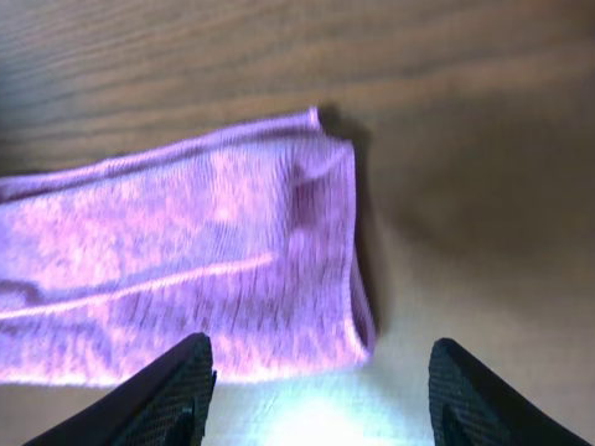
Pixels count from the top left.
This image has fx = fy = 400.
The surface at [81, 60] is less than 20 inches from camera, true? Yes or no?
yes

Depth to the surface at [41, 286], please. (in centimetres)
23.0 centimetres

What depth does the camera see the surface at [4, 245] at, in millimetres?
237 millimetres

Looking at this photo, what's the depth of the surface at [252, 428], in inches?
7.5 inches

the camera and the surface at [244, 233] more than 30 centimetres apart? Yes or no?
no

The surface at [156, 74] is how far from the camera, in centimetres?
23.5 centimetres

